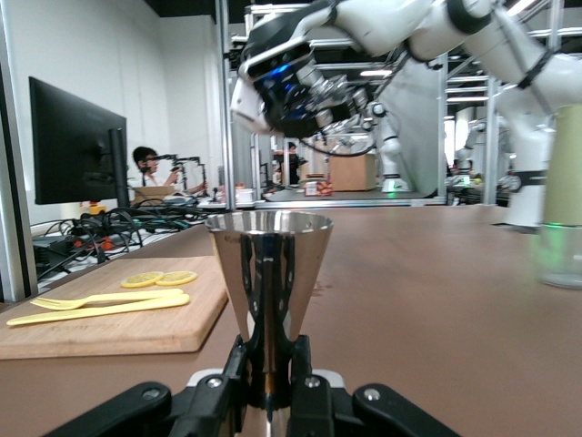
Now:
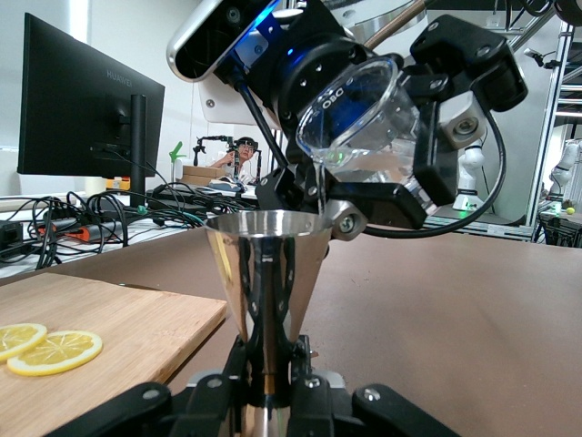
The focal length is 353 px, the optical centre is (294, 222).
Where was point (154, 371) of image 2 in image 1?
hidden
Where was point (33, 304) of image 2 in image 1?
[133, 269]
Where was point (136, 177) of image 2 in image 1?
[122, 197]
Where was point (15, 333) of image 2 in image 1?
[146, 275]
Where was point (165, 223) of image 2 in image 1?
[156, 231]
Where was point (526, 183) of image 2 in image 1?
[435, 162]
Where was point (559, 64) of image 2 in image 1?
[442, 66]
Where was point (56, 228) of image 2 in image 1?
[85, 240]
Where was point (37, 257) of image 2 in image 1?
[94, 257]
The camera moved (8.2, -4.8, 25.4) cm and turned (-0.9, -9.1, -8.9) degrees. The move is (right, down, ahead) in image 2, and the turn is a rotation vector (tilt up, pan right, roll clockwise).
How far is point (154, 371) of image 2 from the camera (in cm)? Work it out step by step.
Match in image 1: hidden, so can't triangulate
Depth by eye ≈ 25.3 cm
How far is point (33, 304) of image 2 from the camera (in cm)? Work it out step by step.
Match in image 1: (133, 269)
Lens distortion: small
With the camera's turn undone = (133, 269) rotated by (0.9, 9.1, 8.9) degrees = (192, 241)
Parallax in x = 192 - 33 = 159 px
Pixels from centre = 192 - 294 = -102 px
Depth = (focal length * move right - pixels from centre * move ahead) / parallax = (353 * 8.2 - (-102) * 25.4) / 159 = (2894.6 - (-2590.8)) / 159 = 5485.4 / 159 = 34.5 cm
